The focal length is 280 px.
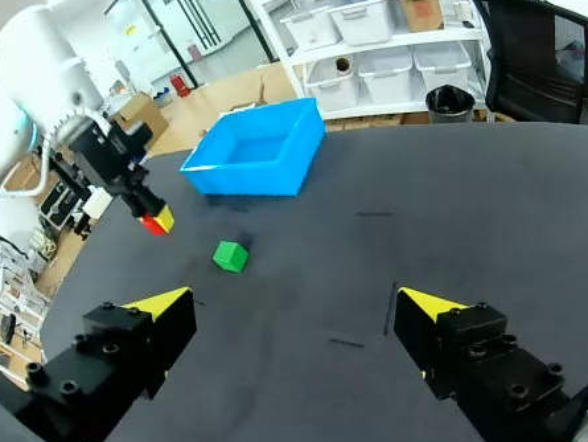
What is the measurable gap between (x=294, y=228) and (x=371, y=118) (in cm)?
139.6

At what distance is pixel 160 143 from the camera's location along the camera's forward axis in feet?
9.191

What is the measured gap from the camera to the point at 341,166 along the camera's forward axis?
414 mm

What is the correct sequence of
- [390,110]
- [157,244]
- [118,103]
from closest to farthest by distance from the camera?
[157,244], [390,110], [118,103]

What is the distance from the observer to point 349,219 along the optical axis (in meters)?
0.348

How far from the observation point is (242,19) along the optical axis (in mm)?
2785

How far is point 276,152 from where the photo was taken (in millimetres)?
507

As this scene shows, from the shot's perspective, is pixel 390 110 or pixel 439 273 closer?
pixel 439 273

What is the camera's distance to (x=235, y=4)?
263.6 centimetres

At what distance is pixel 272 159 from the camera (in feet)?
1.640

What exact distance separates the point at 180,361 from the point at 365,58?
1.604 meters

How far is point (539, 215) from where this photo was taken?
0.226m

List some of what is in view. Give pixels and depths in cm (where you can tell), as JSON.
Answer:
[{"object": "red cube", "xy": [153, 224], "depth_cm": 36.8}, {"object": "green cube", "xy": [231, 256], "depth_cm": 35.4}, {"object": "blue box", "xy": [258, 155]}]

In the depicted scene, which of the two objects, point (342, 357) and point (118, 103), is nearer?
point (342, 357)

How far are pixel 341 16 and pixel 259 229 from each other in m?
1.166

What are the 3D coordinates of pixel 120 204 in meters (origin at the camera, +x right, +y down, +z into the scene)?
(-0.488, -0.036, 0.679)

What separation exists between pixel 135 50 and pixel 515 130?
193.13 inches

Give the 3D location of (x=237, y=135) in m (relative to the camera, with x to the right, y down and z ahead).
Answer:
(-0.124, -0.182, 0.575)
